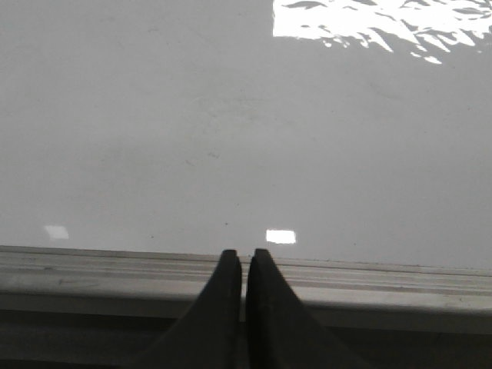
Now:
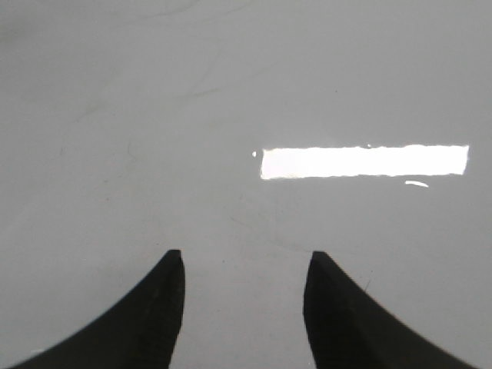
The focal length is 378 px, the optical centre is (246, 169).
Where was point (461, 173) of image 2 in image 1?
out of view
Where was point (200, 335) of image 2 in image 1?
[218, 41]
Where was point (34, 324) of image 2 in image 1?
[20, 18]
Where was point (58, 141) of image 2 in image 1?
out of view
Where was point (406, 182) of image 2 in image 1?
out of view
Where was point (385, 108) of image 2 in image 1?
out of view
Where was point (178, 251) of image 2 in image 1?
on the gripper
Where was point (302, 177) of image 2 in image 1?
out of view
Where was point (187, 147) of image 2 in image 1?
out of view
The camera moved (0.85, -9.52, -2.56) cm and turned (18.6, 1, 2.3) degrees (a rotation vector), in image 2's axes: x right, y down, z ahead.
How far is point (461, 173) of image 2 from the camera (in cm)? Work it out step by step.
Match in image 1: out of view, so can't triangulate
Depth by eye ≈ 25.9 cm
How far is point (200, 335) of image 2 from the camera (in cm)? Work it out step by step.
Match in image 1: (218, 41)
Lens distortion: small
Without the rotation = (218, 41) rotated by (-18.6, -1, -2.3) degrees = (210, 169)
Disparity in y = 169 − 335 = -166 px
Pixels from centre = 169 − 169 = 0 px
Depth = (focal length × move down − pixels from centre × move ahead) / disparity = (378 × (-9.52) − 0 × (-2.56)) / (-166) = (-3598.56 − 0) / (-166) = -3598.56 / (-166) = 21.7 cm
